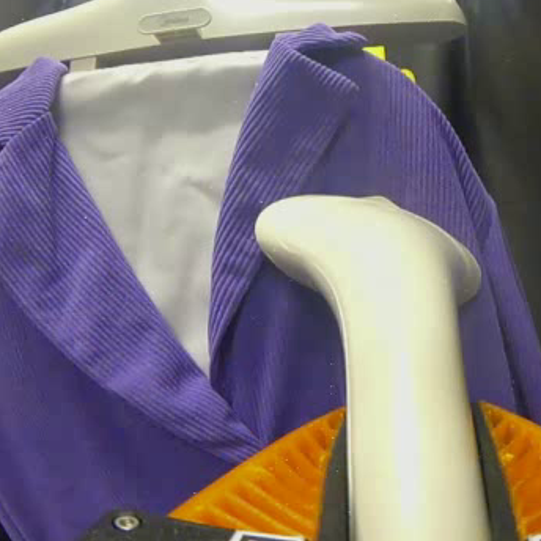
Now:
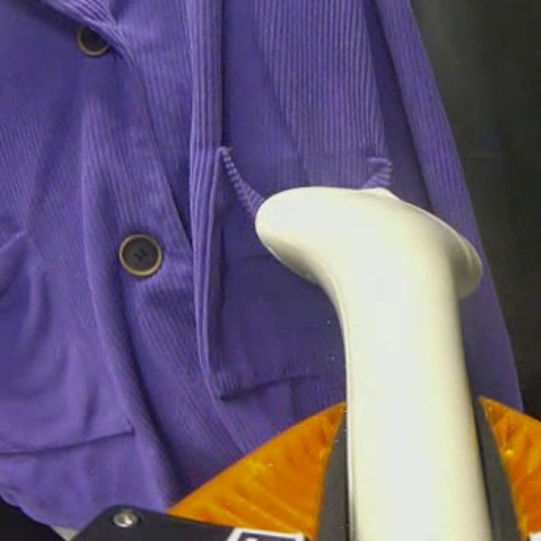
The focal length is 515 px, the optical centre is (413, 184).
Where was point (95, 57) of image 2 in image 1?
hidden
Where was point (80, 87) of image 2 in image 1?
hidden
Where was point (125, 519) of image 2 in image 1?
on the gripper
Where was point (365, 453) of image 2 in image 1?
on the gripper
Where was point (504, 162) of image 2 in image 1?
out of view
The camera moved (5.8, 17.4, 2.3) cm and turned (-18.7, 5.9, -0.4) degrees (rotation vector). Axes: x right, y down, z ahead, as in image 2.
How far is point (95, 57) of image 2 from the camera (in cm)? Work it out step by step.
Same point in image 1: hidden, so can't triangulate
Depth by eye ≈ 21.4 cm
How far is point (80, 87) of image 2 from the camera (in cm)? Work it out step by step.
Same point in image 1: hidden, so can't triangulate
Depth by eye ≈ 21.5 cm
